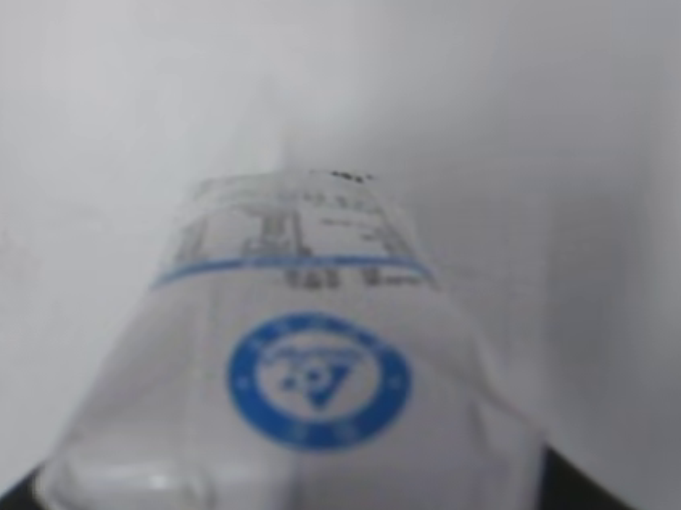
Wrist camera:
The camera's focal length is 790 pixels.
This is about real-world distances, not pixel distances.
distance from the point at (200, 462) to the point at (237, 47) is roughly 15.3 centimetres
The point at (445, 205) and the point at (627, 263) sit about 5.3 centimetres from each other.
The estimated depth of the point at (627, 263) from the camera is 22.2 centimetres.
The point at (36, 491) is at a depth of 8.0 centimetres.
Looking at the point at (237, 47) and the point at (200, 462), what sits nearer the lens is the point at (200, 462).
